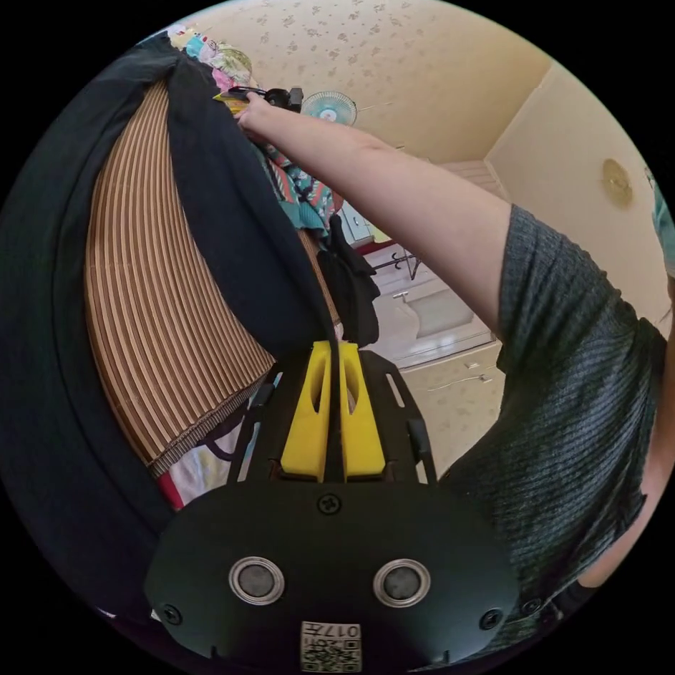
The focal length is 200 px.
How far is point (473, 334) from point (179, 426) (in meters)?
3.116

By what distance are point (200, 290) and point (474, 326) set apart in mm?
3059

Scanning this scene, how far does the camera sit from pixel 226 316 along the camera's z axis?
21.6 centimetres

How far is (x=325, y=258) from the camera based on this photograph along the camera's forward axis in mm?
740

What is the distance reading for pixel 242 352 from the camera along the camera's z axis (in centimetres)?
22.2

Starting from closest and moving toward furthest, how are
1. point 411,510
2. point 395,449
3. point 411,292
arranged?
point 411,510 < point 395,449 < point 411,292

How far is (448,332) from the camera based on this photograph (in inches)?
100.36

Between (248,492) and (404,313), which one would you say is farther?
(404,313)

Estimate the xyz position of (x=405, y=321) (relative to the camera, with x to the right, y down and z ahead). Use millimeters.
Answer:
(904, -215, 2605)

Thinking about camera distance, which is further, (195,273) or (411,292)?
(411,292)

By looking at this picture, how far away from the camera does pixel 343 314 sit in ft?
2.539

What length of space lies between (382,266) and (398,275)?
23.3 cm

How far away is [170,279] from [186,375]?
93 millimetres

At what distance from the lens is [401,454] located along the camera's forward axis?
62 millimetres

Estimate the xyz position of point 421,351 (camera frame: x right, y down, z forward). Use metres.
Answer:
(1.170, 0.181, 2.681)

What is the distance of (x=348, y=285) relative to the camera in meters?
0.756

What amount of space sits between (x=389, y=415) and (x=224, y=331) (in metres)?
0.199

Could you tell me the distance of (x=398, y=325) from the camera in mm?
2634

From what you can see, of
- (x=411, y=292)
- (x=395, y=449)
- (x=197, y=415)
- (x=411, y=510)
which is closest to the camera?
(x=411, y=510)

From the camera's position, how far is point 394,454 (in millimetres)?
62

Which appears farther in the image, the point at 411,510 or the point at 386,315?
the point at 386,315

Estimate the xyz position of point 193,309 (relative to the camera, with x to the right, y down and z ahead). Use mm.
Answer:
(-142, -29, 171)

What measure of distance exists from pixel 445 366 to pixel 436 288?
1245 millimetres
